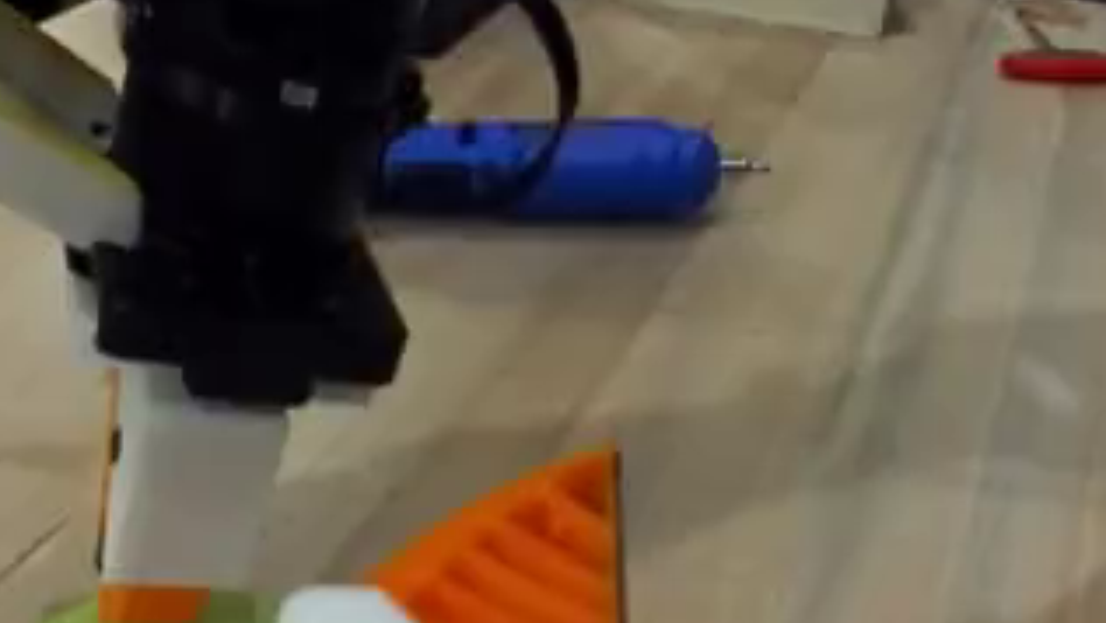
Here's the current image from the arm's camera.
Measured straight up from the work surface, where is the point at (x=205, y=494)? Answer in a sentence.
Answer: Its height is 85 millimetres.
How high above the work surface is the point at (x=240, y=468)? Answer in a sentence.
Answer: Its height is 92 millimetres.
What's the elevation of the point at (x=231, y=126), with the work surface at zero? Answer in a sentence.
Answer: It's 170 millimetres up.
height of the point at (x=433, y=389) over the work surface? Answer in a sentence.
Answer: Its height is 0 millimetres.
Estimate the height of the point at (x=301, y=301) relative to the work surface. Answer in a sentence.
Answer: It's 133 millimetres up.
